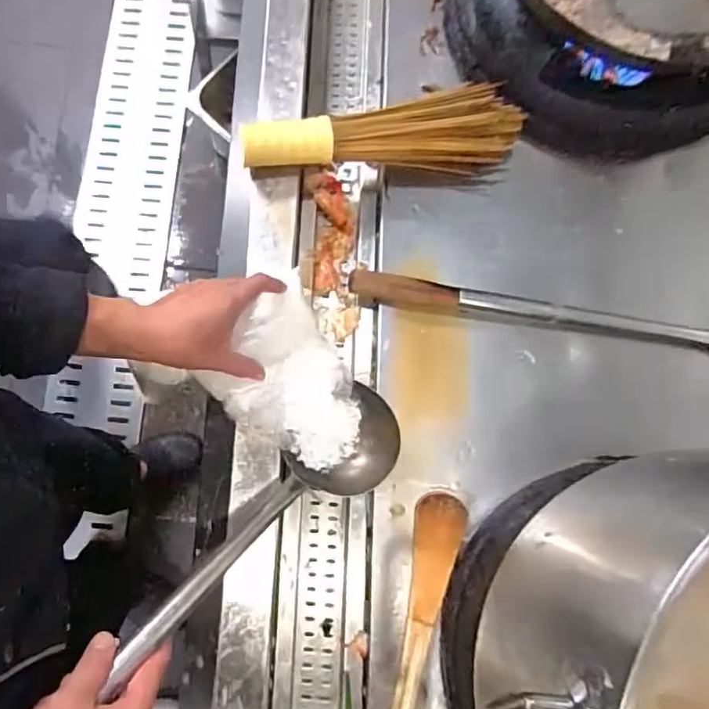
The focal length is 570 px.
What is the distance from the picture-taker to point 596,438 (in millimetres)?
660

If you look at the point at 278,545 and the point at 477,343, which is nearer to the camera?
the point at 278,545

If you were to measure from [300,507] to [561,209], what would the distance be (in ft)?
1.52

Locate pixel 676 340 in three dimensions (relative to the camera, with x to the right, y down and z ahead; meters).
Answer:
(0.340, -0.016, 0.698)

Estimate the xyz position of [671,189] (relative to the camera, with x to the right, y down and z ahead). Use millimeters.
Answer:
(358, -195, 746)

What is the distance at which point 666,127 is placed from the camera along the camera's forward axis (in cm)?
69.4

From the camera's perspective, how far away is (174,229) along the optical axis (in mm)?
1402

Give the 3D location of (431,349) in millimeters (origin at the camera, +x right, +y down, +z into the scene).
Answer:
(77, -6, 662)

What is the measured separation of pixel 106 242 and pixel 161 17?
2.240 ft

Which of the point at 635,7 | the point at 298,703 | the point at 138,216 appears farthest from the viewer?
the point at 138,216

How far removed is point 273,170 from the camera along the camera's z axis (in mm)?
636

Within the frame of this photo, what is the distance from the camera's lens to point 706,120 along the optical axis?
0.69 meters

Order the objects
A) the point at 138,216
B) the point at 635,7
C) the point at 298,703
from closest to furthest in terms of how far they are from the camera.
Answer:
the point at 298,703, the point at 635,7, the point at 138,216

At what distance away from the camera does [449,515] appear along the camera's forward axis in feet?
2.06

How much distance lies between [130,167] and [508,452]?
1.23 metres

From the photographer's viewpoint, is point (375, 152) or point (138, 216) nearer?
point (375, 152)

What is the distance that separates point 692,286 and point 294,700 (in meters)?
0.65

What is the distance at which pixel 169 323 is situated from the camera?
1.528ft

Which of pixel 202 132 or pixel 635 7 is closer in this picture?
pixel 635 7

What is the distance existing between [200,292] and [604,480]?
0.36 m

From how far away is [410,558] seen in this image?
2.032ft

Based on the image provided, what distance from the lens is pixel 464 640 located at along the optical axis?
0.54 metres

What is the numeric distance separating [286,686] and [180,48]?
155.8 cm
